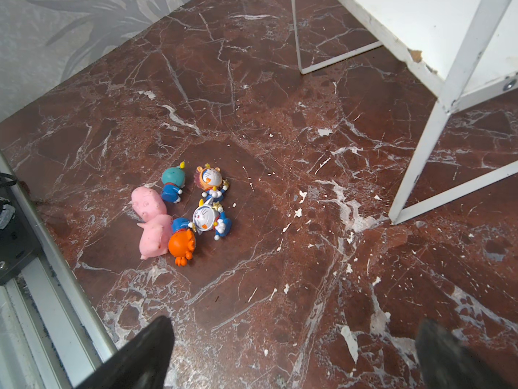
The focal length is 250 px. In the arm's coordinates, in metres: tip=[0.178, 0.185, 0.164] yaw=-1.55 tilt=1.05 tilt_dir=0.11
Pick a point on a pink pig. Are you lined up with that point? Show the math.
Pink pig: pixel (158, 228)
Spot straight below the gripper: (314, 345)
Offset right in the image ~ -0.168 m
Offset up in the image ~ 0.108 m
Image right, in the arm's axes = (cos(yaw), sin(yaw)) = (cos(-1.55), sin(-1.55)) = (0.021, -1.000)
Image up, in the arm's axes = (-sin(yaw), cos(yaw)) = (1.000, 0.021)
Move = offset right * image right + offset up * image up = -0.168 * (0.021, -1.000) + 0.108 * (1.000, 0.021) = (0.104, 0.170) m
Target = tip + move = (0.178, 0.185) + (0.104, 0.170) = (0.282, 0.355) m
Distance to move = sqrt(0.104**2 + 0.170**2) = 0.199 m
Lined up (within 0.02 m)? 0.199 >= 0.02, so no
